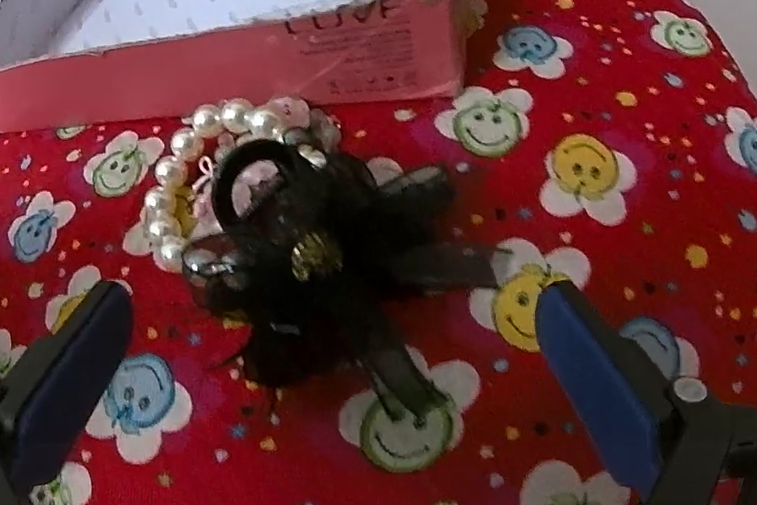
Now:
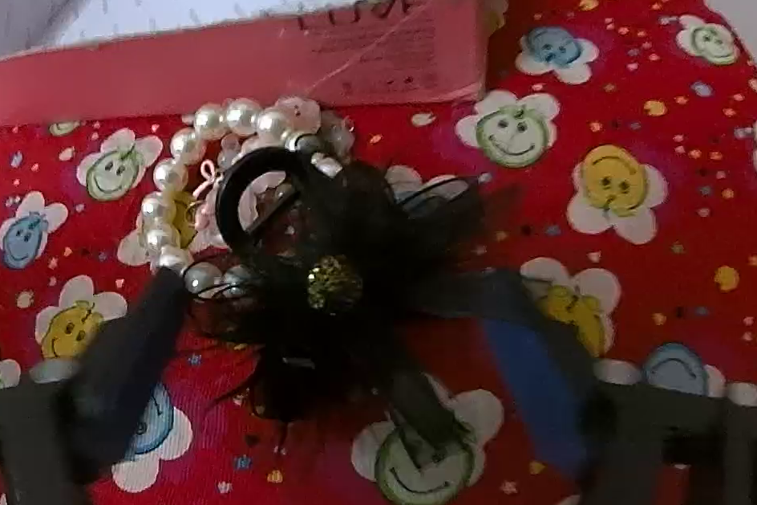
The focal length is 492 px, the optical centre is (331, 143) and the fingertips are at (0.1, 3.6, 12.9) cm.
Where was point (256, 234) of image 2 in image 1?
[248, 220]
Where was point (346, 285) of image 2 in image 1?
[328, 259]
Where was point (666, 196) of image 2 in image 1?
[636, 180]
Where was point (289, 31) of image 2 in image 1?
[279, 36]
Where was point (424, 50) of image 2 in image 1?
[403, 51]
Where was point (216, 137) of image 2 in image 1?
[213, 135]
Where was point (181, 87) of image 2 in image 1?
[179, 90]
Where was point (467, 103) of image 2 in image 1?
[445, 99]
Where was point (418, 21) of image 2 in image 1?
[397, 23]
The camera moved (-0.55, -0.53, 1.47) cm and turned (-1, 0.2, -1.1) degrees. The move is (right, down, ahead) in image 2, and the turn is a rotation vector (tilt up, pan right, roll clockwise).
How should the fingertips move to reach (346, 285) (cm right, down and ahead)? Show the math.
In image 1: (328, 259)
Lens distortion: small
With the camera's turn undone = (328, 259) rotated by (1, -0.2, 1.1) degrees = (324, 250)
Parallax in y = 250 − 285 = -35 px
Pixels from centre = 250 − 143 = 107 px
Depth = (focal length × move down − pixels from centre × move ahead) ÷ parallax = (492 × (-0.53) − 107 × 1.47) ÷ (-35) = (-260.76 − 157.29) ÷ (-35) = -418.05 ÷ (-35) = 11.9 cm
Right of the camera = (x − centre x) × depth ÷ focal length = (346 − 331) × 11.9 ÷ 492 = 0.4 cm
Down from the camera = (y − centre y) × depth ÷ focal length = (285 − 143) × 11.9 ÷ 492 = 3.4 cm
Offset = (right, down, depth) − fingertips = (0.4, 3.4, 11.9) − (0.1, 3.6, 12.9) = (0.3, -0.2, -1.0) cm
Between the fingers? yes
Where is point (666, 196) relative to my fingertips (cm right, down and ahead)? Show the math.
In image 1: (636, 180)
Lens distortion: too large to triangulate
Depth by eye ≈ 14.5 cm
Right of the camera ≈ 11.9 cm
Down from the camera ≈ 1.9 cm
Offset = (right, down, depth) − fingertips = (11.9, 1.9, 14.5) − (0.1, 3.6, 12.9) = (11.8, -1.7, 1.6) cm
Between the fingers? no
